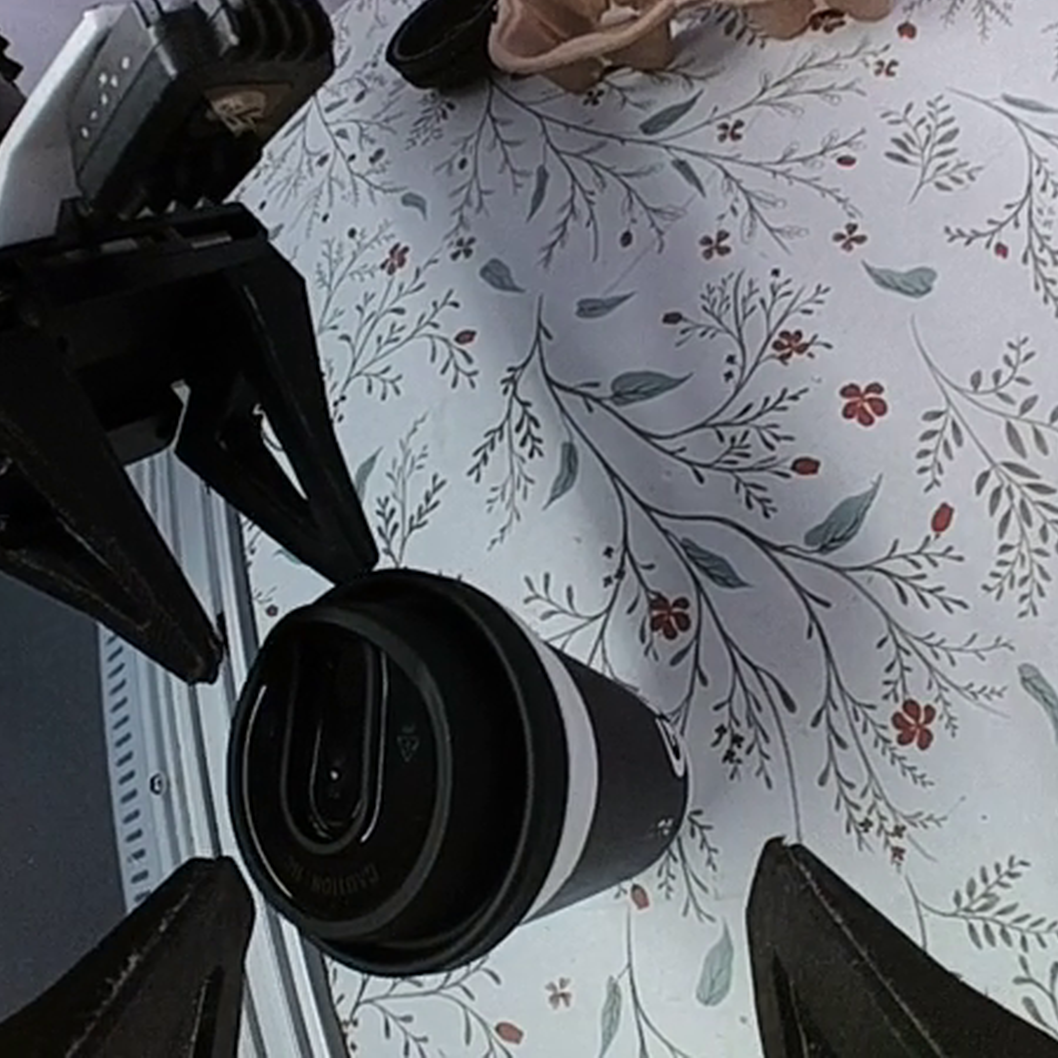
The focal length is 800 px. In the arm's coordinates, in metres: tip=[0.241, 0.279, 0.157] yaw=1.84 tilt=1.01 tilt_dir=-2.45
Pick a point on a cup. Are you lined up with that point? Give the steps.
Cup: at (445, 781)
Going straight down, the gripper lands at: (779, 846)
Offset right in the picture ≈ -0.028 m
Offset up in the picture ≈ 0.018 m
Picture right, in the arm's axes = (cos(yaw), sin(yaw)) = (cos(1.84), sin(1.84)) = (-0.266, 0.964)
Picture up, in the arm's axes = (-sin(yaw), cos(yaw)) = (-0.964, -0.266)
Move = offset right × picture right + offset up × picture up = -0.028 × (-0.266, 0.964) + 0.018 × (-0.964, -0.266) = (-0.010, -0.032) m
New position = tip + move = (0.241, 0.279) + (-0.010, -0.032) = (0.231, 0.247) m
Length of the move = √((-0.010)² + (-0.032)²) = 0.034 m
Lined up (within 0.02 m)? 0.034 ≥ 0.02, so no
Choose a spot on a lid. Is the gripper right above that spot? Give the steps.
Lid: at (440, 45)
Going straight down, the gripper lands at: (779, 846)
Offset right in the picture ≈ -0.097 m
Offset up in the picture ≈ 0.403 m
Picture right, in the arm's axes = (cos(yaw), sin(yaw)) = (cos(1.84), sin(1.84)) = (-0.266, 0.964)
Picture up, in the arm's axes = (-sin(yaw), cos(yaw)) = (-0.964, -0.266)
Move = offset right × picture right + offset up × picture up = -0.097 × (-0.266, 0.964) + 0.403 × (-0.964, -0.266) = (-0.363, -0.201) m
New position = tip + move = (0.241, 0.279) + (-0.363, -0.201) = (-0.122, 0.078) m
Length of the move = √((-0.363)² + (-0.201)²) = 0.415 m
Lined up (within 0.02 m)? 0.415 ≥ 0.02, so no
